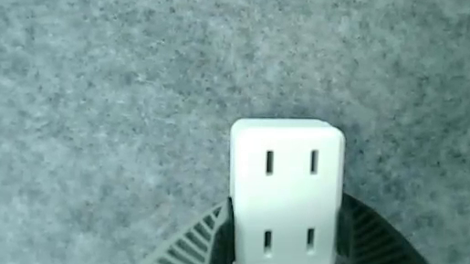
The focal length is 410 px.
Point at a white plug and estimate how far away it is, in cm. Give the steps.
Pixel: (287, 161)
Edge pixels: (234, 214), (337, 216)
Apparent size = sqrt((337 - 234)^2 + (216 - 214)^2) = 103 px
Real size: about 2.9 cm
Distance from the camera = focal length * real size / apparent size = 410 * 2.9 / 103 = 11.5 cm
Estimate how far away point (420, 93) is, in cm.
15.3
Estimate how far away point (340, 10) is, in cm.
14.6
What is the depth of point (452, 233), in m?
0.161
